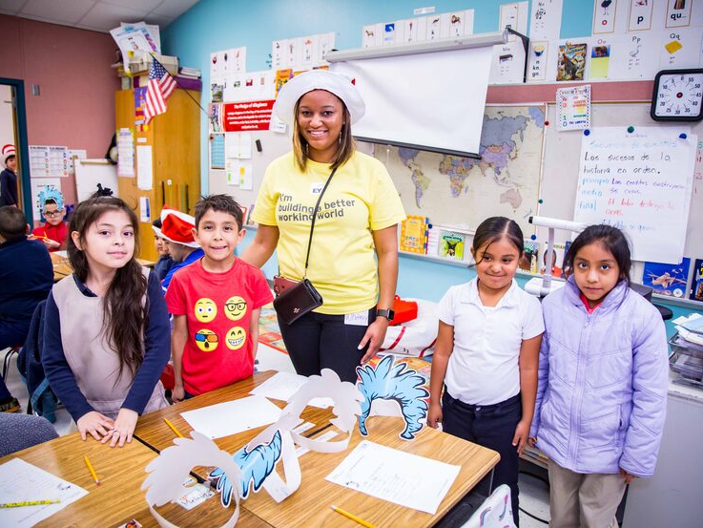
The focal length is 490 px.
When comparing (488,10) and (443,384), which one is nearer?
(443,384)

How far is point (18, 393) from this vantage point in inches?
118

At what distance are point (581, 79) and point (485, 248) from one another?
66.7 inches

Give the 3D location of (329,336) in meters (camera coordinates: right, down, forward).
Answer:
(-0.07, 0.23, 1.59)

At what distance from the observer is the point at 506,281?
5.06ft

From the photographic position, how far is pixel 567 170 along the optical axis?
9.04 feet

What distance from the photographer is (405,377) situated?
125 centimetres

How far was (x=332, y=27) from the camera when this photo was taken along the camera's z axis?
391 cm

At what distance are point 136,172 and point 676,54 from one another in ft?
16.8

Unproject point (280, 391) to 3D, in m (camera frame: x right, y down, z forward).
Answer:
(-0.22, 0.39, 1.51)

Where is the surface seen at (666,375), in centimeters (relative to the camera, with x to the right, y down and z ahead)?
(90, 32, 138)

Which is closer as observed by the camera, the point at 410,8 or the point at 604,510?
the point at 604,510

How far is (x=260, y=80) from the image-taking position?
456cm

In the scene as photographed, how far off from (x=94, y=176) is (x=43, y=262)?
367 centimetres

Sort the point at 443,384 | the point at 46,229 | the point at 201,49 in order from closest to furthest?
the point at 443,384 < the point at 46,229 < the point at 201,49

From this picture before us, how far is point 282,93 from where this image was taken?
1.64 m

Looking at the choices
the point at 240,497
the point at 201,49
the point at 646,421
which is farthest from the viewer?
the point at 201,49

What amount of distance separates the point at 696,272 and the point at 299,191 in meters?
2.07

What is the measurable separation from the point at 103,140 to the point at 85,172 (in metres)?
0.48

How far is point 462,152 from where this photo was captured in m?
3.02

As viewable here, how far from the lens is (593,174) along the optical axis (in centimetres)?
265

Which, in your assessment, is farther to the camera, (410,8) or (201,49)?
(201,49)

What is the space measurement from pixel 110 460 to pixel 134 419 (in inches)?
6.2
